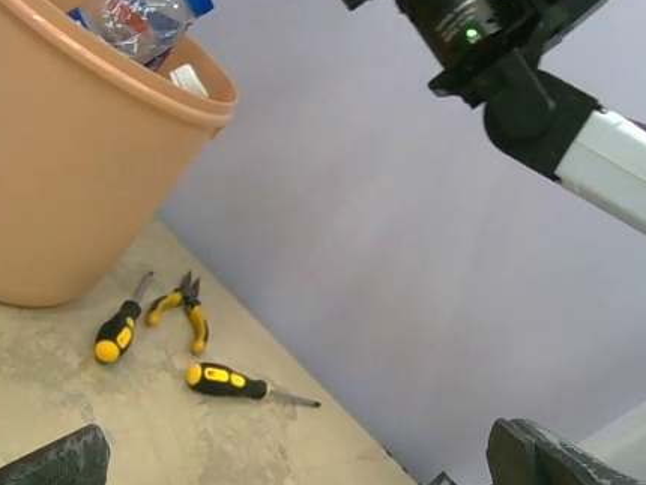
Should a helper move the orange bin at (44,143) left or right, as seen here, to put it in line with the gripper?
Answer: right
Quick check: if the gripper pushes 70cm straight ahead, do the fingertips stop short of the orange bin at (44,143)? Answer yes or no.
Answer: no
